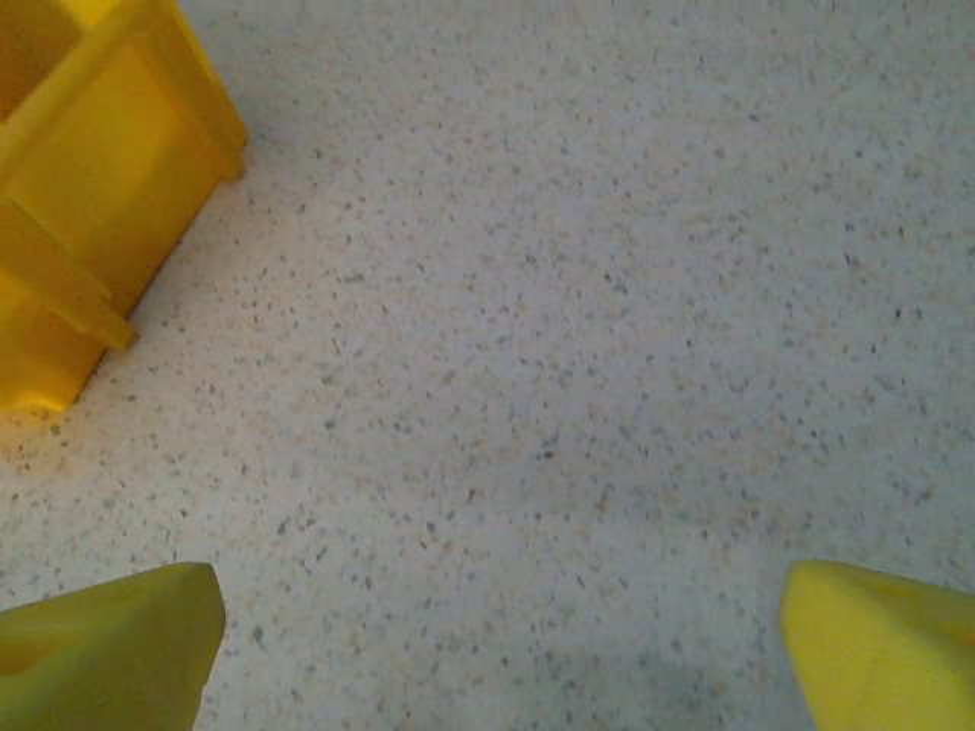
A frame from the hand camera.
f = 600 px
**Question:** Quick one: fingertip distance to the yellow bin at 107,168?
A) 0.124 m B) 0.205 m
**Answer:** B) 0.205 m

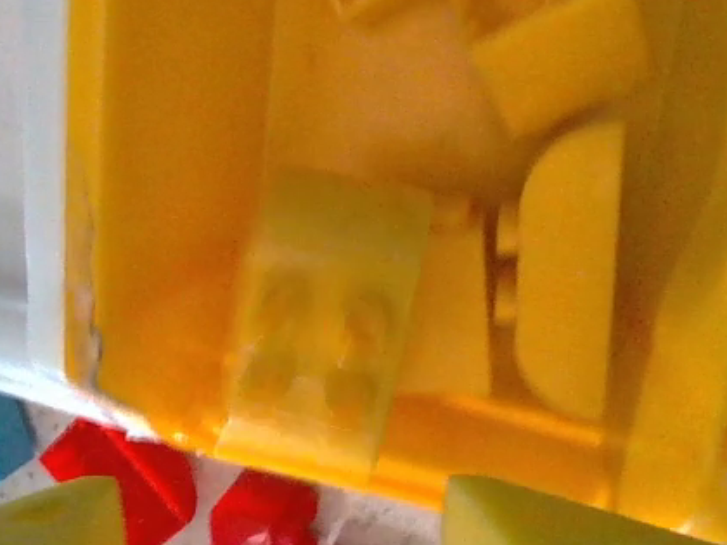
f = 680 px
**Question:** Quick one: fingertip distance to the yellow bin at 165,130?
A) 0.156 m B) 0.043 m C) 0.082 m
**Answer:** C) 0.082 m

